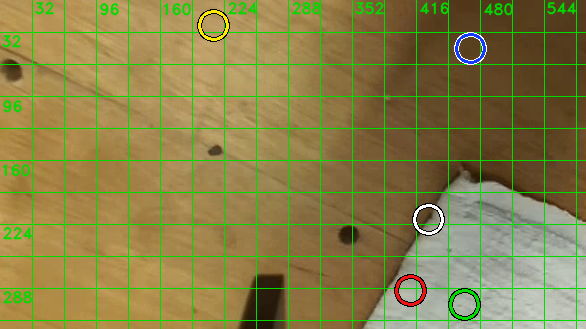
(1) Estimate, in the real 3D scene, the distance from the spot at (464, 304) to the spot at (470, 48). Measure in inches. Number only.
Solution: 4.7
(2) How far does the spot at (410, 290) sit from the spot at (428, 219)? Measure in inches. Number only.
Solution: 1.4
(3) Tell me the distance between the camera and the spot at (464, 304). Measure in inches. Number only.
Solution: 11.8
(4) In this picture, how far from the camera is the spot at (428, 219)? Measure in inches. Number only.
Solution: 11.4
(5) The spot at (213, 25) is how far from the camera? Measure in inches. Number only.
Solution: 11.0
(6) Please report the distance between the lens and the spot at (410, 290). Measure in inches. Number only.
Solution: 11.8
